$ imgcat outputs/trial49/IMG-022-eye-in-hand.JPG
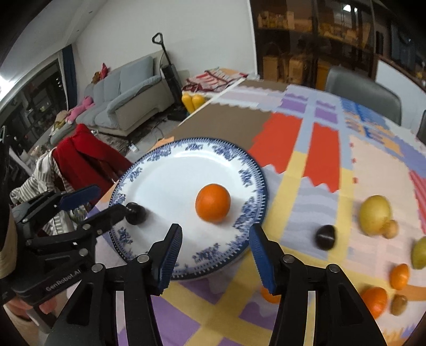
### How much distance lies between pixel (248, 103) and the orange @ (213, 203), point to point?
306mm.

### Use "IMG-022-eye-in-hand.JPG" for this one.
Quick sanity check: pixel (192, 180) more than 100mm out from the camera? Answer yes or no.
Yes.

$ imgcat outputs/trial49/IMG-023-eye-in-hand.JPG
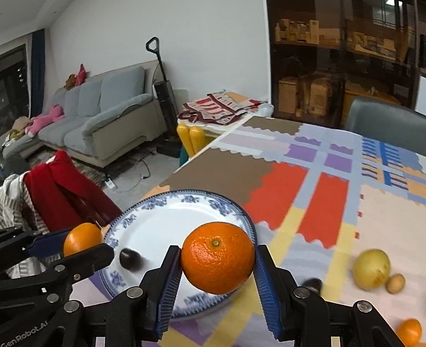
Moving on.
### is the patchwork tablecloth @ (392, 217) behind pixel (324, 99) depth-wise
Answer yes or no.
No.

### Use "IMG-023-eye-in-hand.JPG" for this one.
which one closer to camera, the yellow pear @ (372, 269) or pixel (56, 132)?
The yellow pear @ (372, 269).

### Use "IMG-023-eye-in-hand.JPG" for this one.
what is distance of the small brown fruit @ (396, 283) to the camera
164mm.

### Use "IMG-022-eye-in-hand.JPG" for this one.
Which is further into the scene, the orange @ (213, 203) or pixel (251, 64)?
Pixel (251, 64).

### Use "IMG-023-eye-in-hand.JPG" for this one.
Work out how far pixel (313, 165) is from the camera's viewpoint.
415mm.

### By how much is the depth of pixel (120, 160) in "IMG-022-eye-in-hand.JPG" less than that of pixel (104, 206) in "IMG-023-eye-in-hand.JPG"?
84mm.

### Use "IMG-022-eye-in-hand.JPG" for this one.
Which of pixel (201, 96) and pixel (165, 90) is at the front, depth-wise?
Pixel (201, 96).

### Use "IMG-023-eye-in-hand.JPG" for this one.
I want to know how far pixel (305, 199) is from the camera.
336mm.

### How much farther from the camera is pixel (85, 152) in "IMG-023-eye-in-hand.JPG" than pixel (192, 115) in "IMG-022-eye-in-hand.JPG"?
1342mm.

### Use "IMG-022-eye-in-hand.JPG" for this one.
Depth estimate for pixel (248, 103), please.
361mm.

